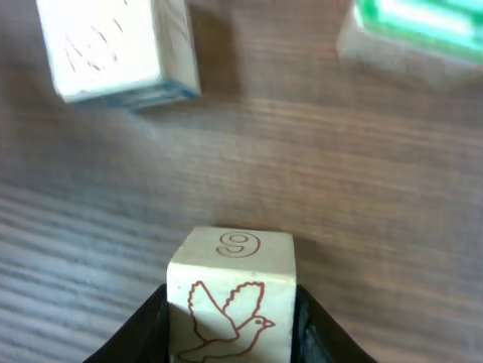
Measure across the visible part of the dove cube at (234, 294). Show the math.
Actual span ~ 3.0 cm
Edge pixels: (167, 294), (295, 294)
Span in the image = 295 - 167 = 128 px
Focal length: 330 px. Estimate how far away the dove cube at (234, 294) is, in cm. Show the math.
Depth = focal length * actual span / span in the image = 330 * 3.0 / 128 = 7.7 cm
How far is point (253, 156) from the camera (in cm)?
10.4
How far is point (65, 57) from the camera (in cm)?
8.0
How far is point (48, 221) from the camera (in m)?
0.12
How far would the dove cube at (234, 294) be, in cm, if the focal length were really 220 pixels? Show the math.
Depth = focal length * actual span / span in the image = 220 * 3.0 / 128 = 5.2 cm
